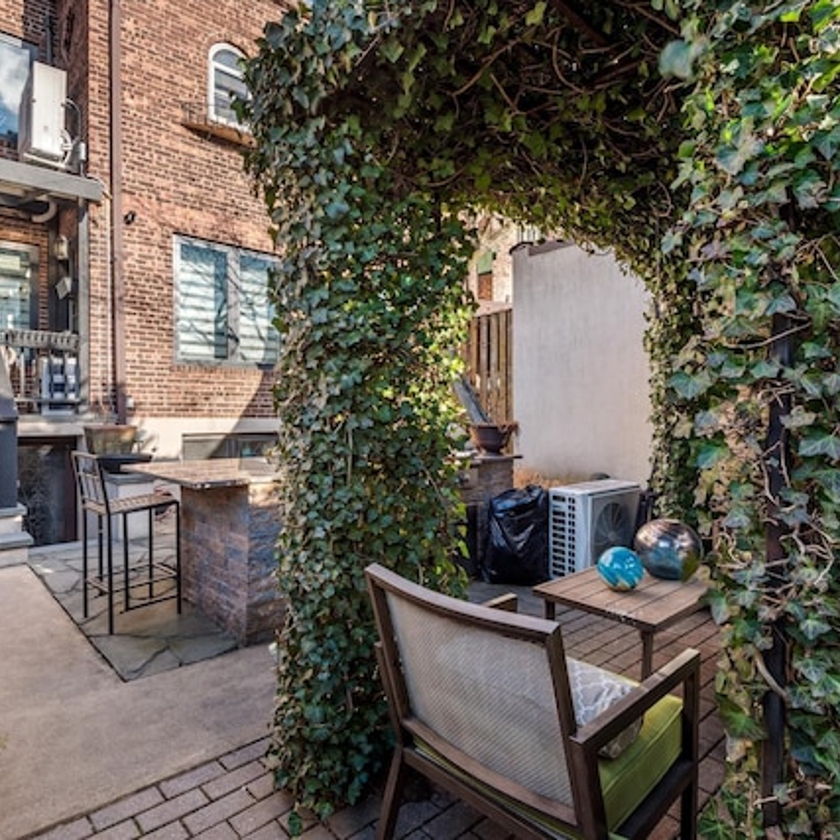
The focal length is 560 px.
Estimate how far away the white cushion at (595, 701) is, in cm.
160.7
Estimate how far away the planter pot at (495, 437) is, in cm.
504.7
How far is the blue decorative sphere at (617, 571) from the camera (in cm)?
277.5
